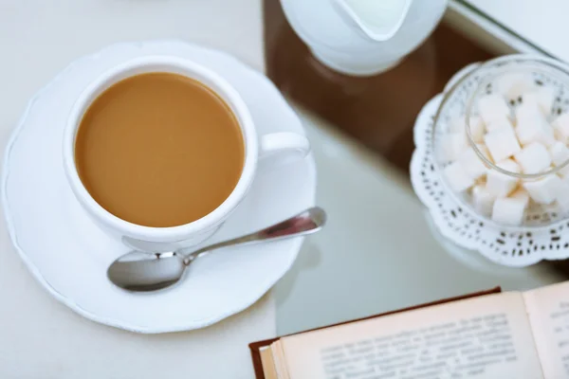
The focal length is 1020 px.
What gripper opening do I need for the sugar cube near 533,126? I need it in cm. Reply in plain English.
A grasp on the sugar cube near 533,126 requires a jaw opening of about 1.8 cm.

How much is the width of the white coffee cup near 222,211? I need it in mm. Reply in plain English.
In reality, the white coffee cup near 222,211 is 93 mm wide.

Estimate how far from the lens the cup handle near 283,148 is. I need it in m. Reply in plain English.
The camera is separated from the cup handle near 283,148 by 0.500 m.

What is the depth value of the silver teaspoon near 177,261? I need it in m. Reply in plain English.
Looking through the camera, the silver teaspoon near 177,261 is about 0.523 m away.

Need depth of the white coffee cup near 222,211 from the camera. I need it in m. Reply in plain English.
Looking through the camera, the white coffee cup near 222,211 is about 0.489 m away.

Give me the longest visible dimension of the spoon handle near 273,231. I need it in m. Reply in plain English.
Measured along its longest side, the spoon handle near 273,231 is about 0.077 m.

